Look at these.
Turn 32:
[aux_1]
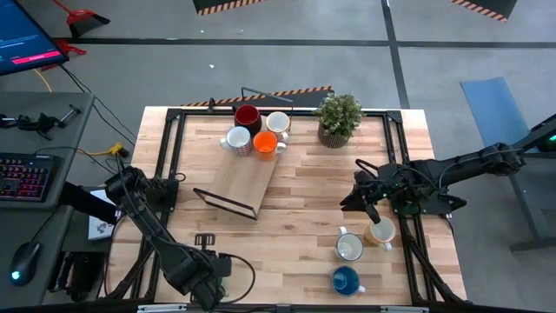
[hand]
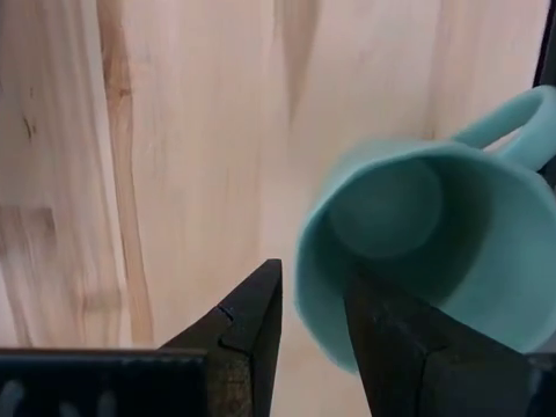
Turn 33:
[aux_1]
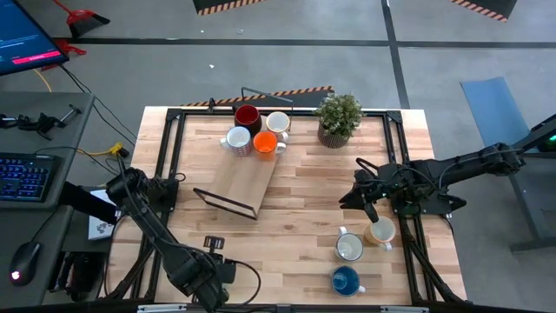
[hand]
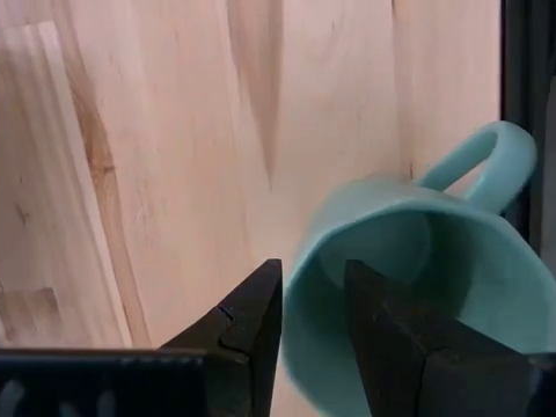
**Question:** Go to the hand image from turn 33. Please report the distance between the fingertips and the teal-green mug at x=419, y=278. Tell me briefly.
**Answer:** 122 mm away.

